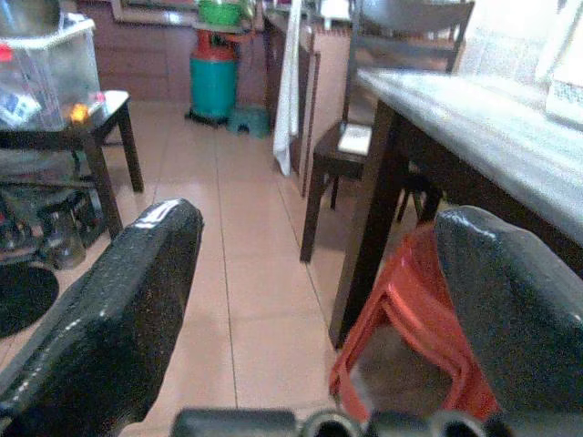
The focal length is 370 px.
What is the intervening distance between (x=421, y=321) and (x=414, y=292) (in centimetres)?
4.6

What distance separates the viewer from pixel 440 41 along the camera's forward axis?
1254 millimetres

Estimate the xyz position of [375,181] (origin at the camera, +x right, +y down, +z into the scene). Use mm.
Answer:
(156, -64, 700)

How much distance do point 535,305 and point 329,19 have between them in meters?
1.422

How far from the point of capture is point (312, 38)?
4.277 feet

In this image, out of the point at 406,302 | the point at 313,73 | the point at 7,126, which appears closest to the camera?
the point at 406,302

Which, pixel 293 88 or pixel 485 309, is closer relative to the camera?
pixel 485 309

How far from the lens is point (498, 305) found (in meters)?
0.074

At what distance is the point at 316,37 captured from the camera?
50.86 inches

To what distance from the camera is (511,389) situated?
0.235 feet

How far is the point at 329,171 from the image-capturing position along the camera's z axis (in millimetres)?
1088

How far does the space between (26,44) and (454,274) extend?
1180 mm

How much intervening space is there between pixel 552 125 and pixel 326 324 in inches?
30.64

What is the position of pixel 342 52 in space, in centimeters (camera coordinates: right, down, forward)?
(17.9, -58.7, 132.9)

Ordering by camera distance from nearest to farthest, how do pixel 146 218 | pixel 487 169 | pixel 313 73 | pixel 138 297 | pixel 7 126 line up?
pixel 138 297 → pixel 146 218 → pixel 487 169 → pixel 7 126 → pixel 313 73

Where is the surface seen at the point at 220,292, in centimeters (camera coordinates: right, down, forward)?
(-22.3, 23.9, 114.5)

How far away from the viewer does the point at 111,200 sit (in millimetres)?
1209

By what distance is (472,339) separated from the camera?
0.281ft

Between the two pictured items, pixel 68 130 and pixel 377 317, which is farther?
pixel 68 130

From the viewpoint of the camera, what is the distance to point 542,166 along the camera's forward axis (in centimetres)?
34.8

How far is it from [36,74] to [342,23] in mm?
969

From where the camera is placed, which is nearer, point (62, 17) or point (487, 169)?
point (487, 169)

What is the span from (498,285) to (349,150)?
105.5cm
